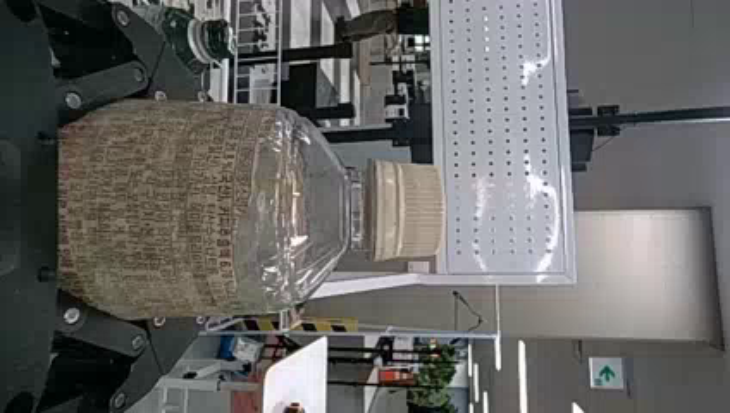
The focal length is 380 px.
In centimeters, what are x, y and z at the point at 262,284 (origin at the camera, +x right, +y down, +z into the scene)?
(-2.8, 2.1, 9.6)

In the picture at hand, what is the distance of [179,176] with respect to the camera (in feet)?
0.295

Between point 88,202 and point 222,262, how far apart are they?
0.114ft

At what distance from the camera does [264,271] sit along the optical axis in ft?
0.310

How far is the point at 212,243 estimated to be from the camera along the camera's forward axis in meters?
0.089

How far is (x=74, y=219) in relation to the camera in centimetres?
8.8

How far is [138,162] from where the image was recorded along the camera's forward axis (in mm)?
91

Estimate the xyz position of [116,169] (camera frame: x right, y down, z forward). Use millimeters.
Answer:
(-62, -9, 90)

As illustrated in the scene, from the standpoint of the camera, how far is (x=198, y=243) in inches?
3.51

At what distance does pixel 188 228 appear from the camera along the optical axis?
8.9 centimetres

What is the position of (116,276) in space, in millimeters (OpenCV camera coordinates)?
(-63, 18, 91)

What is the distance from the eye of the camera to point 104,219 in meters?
0.089

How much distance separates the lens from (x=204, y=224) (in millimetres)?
89
